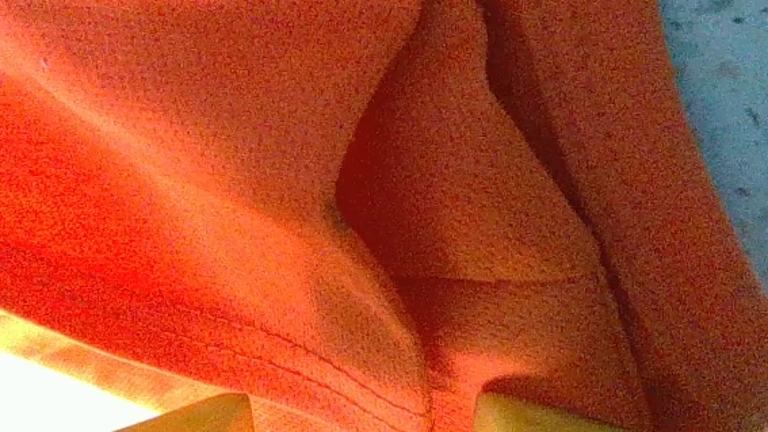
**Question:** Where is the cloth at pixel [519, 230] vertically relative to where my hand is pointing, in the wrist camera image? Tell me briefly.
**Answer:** 4.0 cm up.

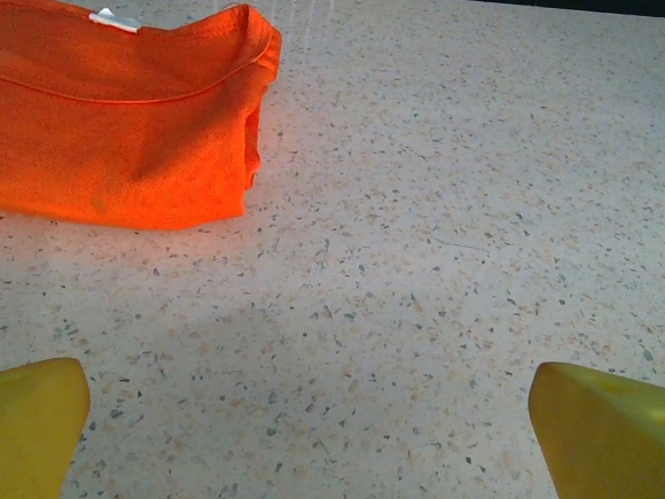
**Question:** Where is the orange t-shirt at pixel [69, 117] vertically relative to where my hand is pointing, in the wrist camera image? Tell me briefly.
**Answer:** 2.2 cm up.

